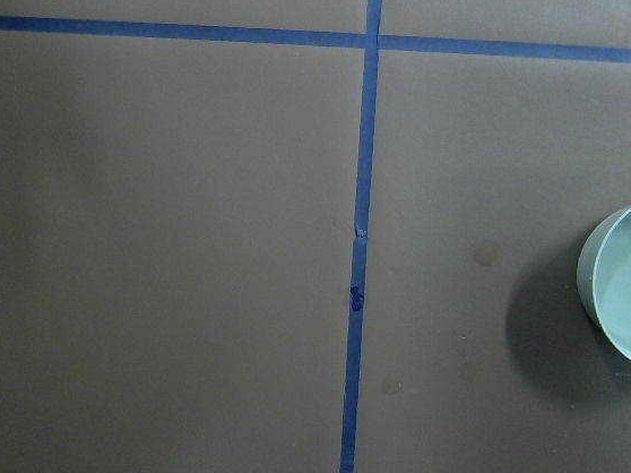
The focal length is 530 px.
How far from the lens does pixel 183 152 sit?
368 mm

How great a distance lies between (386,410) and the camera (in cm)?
37.7

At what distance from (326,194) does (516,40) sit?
0.551ft

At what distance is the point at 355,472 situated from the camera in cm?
38.0

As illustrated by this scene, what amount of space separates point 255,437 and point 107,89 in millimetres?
266

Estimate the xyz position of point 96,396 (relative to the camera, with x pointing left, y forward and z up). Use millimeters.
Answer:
(157, 376, -115)

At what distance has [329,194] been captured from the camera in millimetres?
369

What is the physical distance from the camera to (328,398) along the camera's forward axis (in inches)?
14.83

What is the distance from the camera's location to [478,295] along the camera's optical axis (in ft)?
1.224

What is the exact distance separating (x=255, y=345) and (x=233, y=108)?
16.8cm

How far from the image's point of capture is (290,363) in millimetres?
375

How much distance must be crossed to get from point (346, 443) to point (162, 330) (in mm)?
155

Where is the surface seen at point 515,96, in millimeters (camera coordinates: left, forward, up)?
(-138, 366, 97)

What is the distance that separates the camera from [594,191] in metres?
0.369

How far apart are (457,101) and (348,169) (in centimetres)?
8.8

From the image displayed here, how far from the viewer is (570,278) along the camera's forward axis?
37.2 cm

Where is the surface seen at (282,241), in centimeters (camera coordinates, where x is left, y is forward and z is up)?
(2.4, 37.1, -0.4)

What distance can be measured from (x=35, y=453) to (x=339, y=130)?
31.9cm
